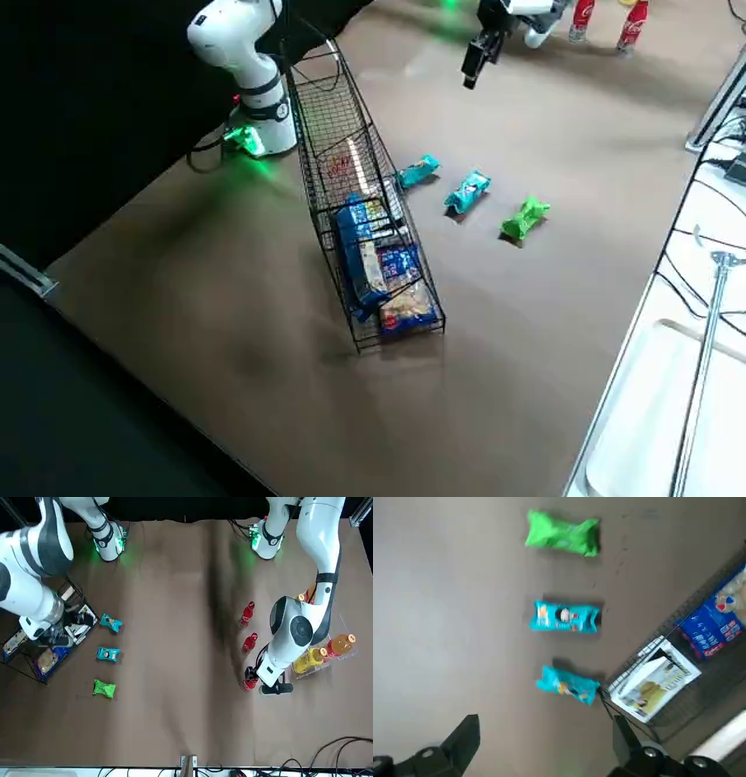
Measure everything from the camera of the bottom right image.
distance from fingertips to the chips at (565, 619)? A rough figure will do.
28 centimetres.

